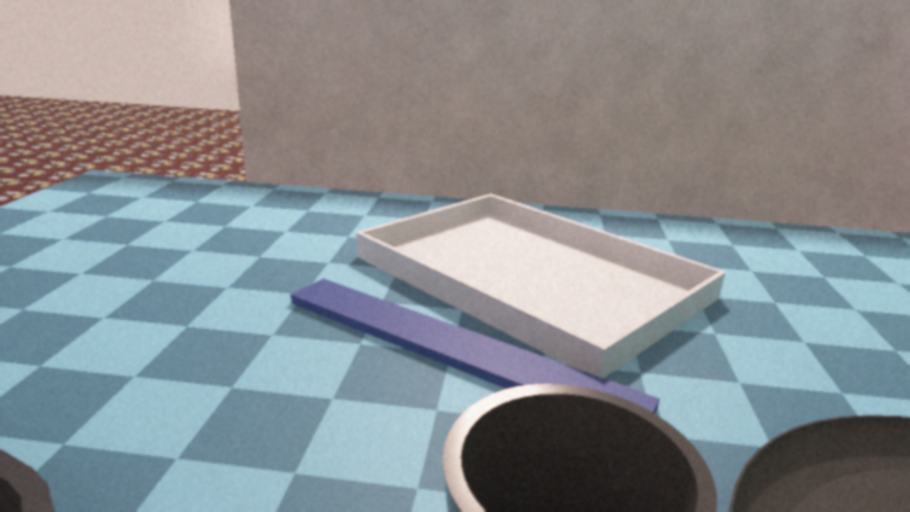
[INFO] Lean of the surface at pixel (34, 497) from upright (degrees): 90°
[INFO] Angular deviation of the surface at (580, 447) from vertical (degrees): 7°
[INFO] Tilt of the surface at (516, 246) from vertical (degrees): 90°
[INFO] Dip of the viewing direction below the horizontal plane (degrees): 23°
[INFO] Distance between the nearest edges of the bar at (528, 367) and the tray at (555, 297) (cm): 0.6 cm
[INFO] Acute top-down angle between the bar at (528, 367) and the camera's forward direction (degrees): 58°
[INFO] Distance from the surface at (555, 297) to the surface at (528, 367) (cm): 8.8 cm
